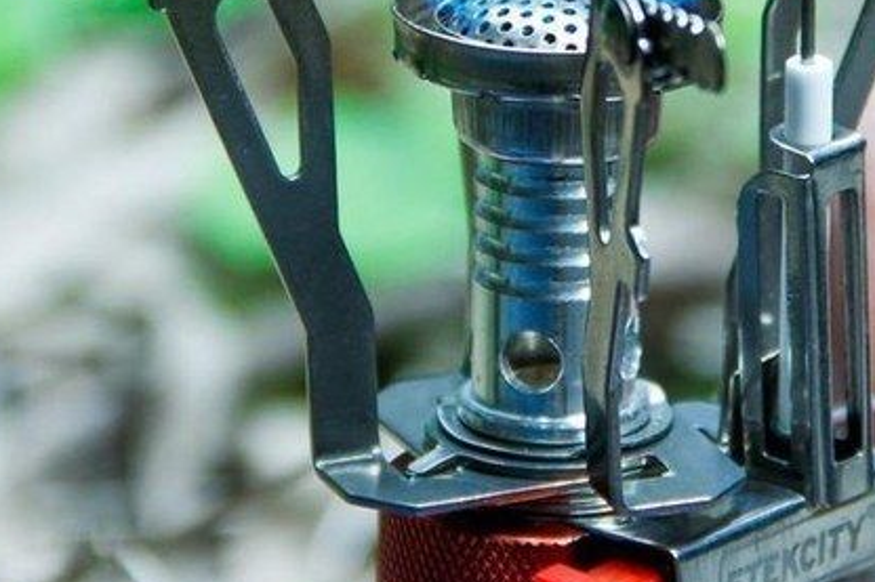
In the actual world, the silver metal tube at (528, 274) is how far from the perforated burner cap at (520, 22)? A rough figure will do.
1 in
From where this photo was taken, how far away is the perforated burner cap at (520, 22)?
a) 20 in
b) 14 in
b
